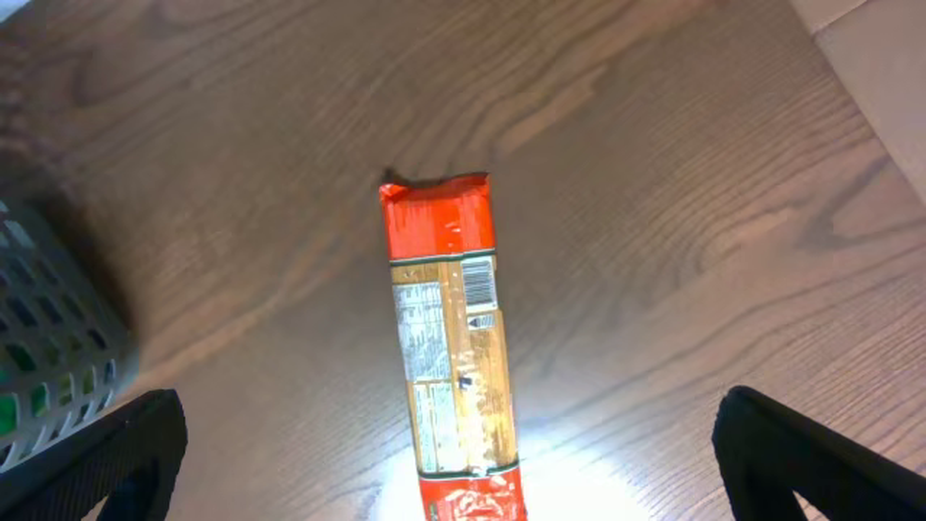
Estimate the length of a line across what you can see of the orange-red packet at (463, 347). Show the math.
True size ≈ 8.6 cm
Opposite edges: (403, 355), (505, 343)
Size in pixels = sqrt((505 - 403)^2 + (355 - 343)^2) = 103 px
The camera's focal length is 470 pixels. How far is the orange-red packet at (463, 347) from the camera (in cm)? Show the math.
Distance = focal length * true size / size in pixels = 470 * 8.6 / 103 = 39.2 cm
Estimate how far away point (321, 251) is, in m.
0.418
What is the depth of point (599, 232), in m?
0.408
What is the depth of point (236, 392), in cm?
42.6
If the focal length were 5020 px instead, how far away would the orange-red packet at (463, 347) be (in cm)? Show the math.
Distance = focal length * true size / size in pixels = 5020 * 8.6 / 103 = 419.1 cm
